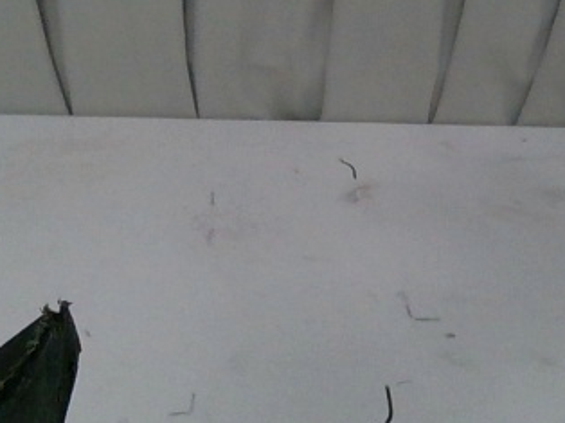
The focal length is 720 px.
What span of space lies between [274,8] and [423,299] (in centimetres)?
28.6

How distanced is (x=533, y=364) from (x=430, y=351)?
6.3cm

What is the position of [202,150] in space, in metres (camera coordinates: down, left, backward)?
(-0.055, 0.072, -0.645)

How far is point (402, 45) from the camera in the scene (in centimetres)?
63.1

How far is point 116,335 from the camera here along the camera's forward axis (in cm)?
45.7

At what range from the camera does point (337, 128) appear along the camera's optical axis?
0.687 metres

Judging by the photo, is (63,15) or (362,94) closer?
(63,15)

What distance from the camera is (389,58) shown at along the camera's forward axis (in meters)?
0.640

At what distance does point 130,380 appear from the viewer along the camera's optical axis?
42.7 cm

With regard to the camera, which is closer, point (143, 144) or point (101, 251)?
point (101, 251)

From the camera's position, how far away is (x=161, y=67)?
25.66 inches

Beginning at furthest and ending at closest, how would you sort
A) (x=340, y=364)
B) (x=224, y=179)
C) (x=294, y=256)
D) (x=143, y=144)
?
(x=143, y=144)
(x=224, y=179)
(x=294, y=256)
(x=340, y=364)

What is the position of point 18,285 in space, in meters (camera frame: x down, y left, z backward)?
(0.050, 0.180, -0.495)

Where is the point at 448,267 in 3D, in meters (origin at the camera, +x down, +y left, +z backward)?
(0.040, -0.121, -0.522)

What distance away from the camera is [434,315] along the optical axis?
1.575 feet

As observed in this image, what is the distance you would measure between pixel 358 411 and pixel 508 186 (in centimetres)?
28.4

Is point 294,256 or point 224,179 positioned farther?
point 224,179

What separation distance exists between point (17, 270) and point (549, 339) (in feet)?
1.190

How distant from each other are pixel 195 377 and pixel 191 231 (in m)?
0.145

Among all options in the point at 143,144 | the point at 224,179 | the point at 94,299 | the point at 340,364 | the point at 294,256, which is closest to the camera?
the point at 340,364

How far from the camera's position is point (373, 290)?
19.65 inches

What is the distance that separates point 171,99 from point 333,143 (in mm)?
158

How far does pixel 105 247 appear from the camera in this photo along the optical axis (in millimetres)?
532
